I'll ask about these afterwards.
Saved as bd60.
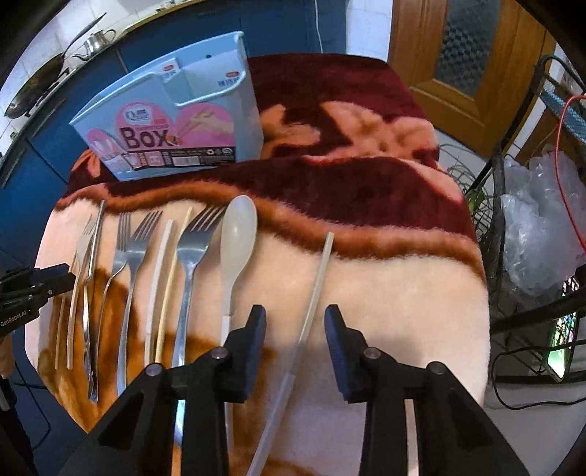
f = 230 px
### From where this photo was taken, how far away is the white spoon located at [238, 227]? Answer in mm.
Roughly 143mm from the viewpoint.

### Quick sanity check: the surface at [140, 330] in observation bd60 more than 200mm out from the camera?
no

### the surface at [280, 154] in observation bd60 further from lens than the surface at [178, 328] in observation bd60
yes

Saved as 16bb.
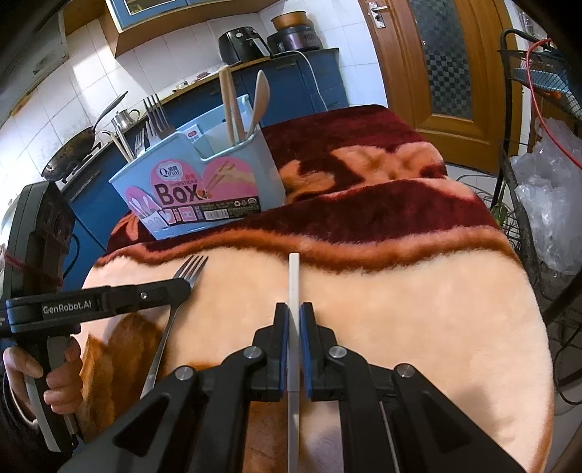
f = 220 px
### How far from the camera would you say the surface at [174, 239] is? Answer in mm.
Approximately 239mm.

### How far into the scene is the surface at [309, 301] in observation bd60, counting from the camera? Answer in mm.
It's about 130mm away.

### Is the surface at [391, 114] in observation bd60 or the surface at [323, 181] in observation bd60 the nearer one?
Looks like the surface at [323, 181] in observation bd60.

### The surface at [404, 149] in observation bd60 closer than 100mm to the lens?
no

